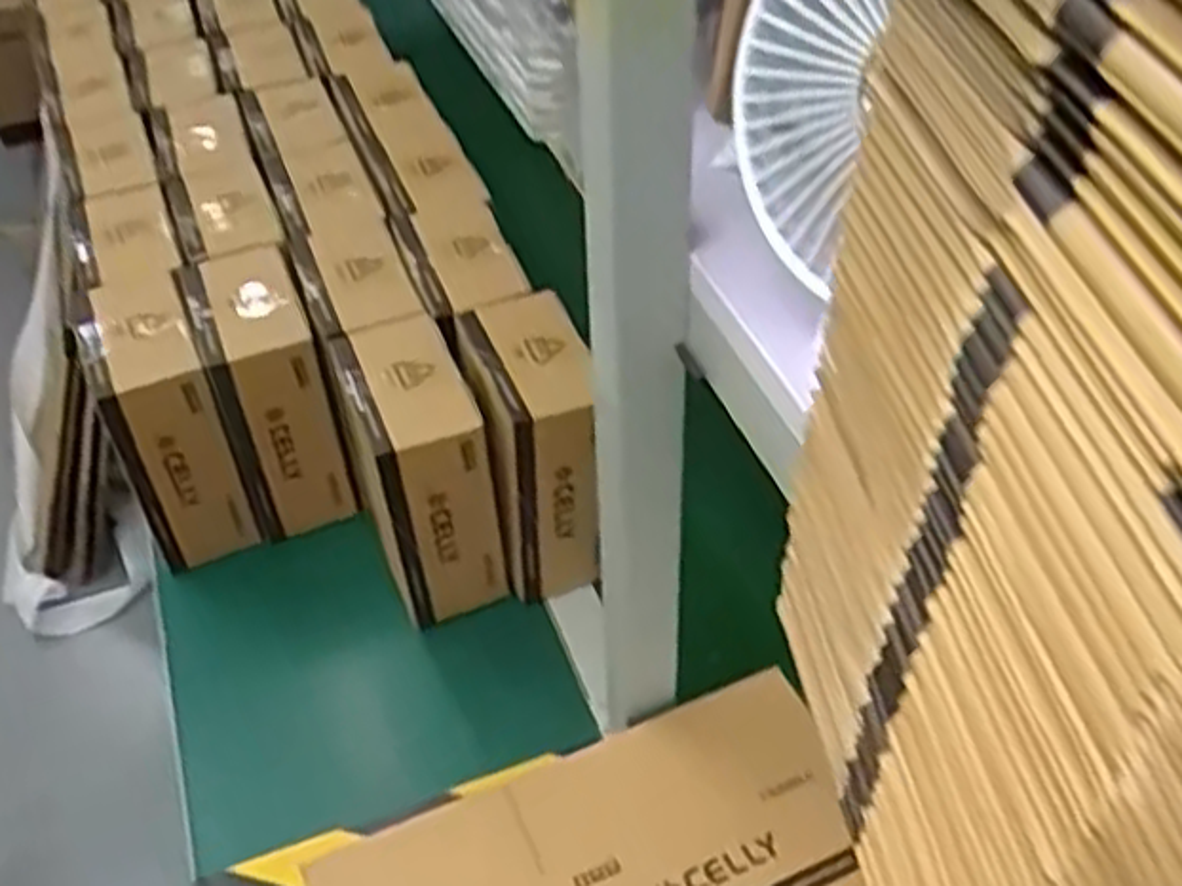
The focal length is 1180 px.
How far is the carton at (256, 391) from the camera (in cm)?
98.5
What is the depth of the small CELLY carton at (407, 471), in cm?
91.7
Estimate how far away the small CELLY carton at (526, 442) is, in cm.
93.4
